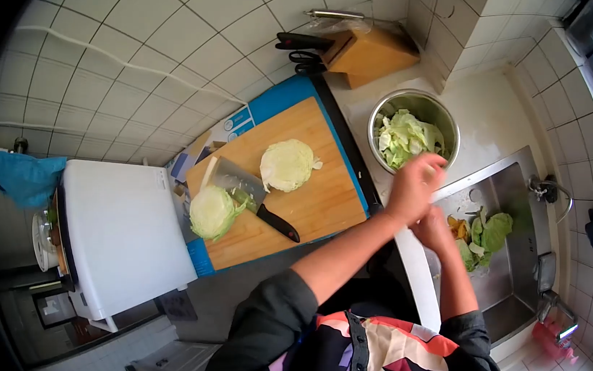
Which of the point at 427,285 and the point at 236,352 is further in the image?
the point at 427,285

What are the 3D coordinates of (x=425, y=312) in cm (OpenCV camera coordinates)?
(32.5, 32.6, 43.1)

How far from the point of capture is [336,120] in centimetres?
51.2

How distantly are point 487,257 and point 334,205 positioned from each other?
1.934ft

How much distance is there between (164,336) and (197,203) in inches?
86.05

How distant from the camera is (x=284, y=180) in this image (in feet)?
1.516

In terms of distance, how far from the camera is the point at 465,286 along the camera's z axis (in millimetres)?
273

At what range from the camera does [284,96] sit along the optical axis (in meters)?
0.544

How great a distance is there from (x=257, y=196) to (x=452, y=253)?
1.449 feet

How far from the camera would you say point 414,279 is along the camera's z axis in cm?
45.3

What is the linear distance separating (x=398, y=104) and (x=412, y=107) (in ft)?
0.122

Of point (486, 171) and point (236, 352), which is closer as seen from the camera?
point (236, 352)

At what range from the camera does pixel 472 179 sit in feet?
1.356

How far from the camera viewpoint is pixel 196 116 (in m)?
0.550

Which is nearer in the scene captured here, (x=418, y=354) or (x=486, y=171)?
(x=418, y=354)

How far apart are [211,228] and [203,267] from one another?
0.654 feet

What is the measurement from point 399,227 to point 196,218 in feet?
1.518

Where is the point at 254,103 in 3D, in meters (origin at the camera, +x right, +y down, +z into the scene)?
(-0.117, -0.223, 0.572)

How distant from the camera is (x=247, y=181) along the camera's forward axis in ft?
1.798

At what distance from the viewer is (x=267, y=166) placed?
47.3cm

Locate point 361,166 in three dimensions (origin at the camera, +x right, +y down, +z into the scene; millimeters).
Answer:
(149, -43, 499)
